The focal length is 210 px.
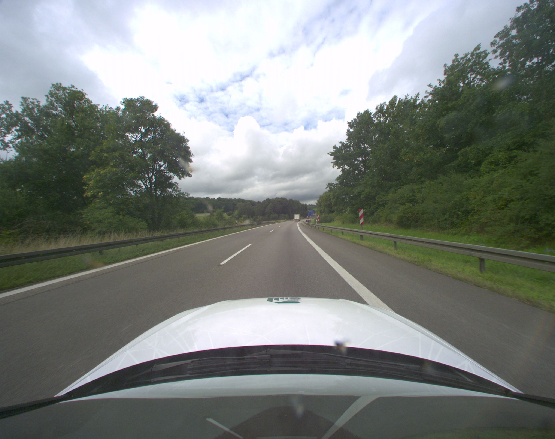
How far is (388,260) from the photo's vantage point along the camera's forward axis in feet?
24.1

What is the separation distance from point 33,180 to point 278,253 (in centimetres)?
2263

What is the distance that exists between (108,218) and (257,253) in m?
10.9

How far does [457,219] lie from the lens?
41.0 feet

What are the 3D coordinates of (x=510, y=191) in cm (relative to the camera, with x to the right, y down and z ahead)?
(1005, -114, 911)

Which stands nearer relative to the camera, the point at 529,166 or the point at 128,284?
the point at 128,284

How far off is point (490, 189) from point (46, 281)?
17757 millimetres

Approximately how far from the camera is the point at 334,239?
15.1 m

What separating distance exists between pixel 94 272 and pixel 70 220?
17.5 m

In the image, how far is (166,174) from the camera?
61.6ft

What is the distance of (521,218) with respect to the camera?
28.5 feet

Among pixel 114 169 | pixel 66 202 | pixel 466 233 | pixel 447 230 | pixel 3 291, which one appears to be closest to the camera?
pixel 3 291

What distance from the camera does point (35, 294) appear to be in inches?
182

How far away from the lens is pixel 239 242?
1367cm

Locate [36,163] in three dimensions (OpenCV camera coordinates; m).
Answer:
(-20.62, -4.57, 17.49)

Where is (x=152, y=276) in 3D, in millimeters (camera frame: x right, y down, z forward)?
(-3552, 1591, 5737)

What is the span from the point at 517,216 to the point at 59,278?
1594 cm

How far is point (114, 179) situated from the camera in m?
15.0

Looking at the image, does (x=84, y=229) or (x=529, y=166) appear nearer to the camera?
(x=529, y=166)

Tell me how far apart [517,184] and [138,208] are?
72.2 ft

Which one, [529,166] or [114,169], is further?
[114,169]

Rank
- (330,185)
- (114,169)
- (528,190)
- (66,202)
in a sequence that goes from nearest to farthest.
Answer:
(528,190)
(114,169)
(66,202)
(330,185)

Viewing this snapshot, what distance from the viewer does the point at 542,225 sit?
7.82 meters
